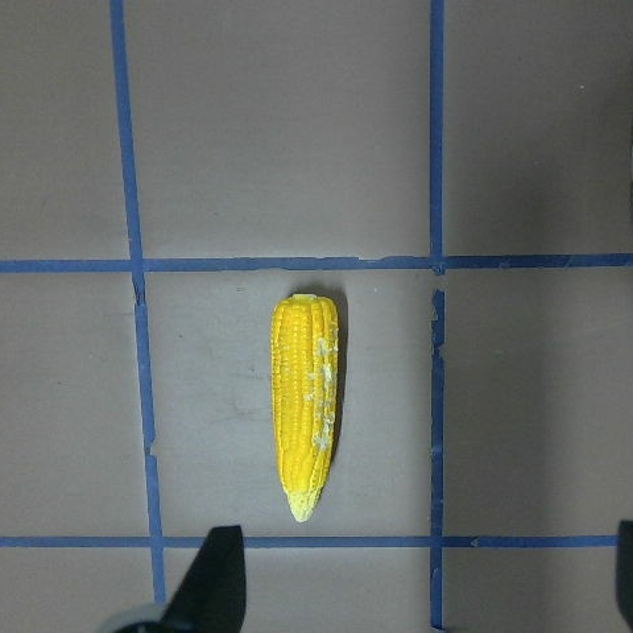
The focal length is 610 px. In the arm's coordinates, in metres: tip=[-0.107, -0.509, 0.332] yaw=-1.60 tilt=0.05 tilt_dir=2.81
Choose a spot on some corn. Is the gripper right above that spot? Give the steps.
Corn: at (305, 323)
Spot straight below the gripper: (400, 324)
Error right in the image ~ -0.070 m
Error up in the image ~ 0.009 m
Image right, in the arm's axes = (cos(yaw), sin(yaw)) = (cos(-1.60), sin(-1.60)) = (-0.029, -1.000)
Image up, in the arm's axes = (-sin(yaw), cos(yaw)) = (1.000, -0.029)
Move = error right * image right + error up * image up = -0.070 * (-0.029, -1.000) + 0.009 * (1.000, -0.029) = (0.011, 0.070) m
Goal = tip + move = (-0.107, -0.509) + (0.011, 0.070) = (-0.096, -0.439) m
Length of the move = sqrt(0.011**2 + 0.070**2) = 0.071 m
Lined up (within 0.02 m)? 0.071 >= 0.02, so no
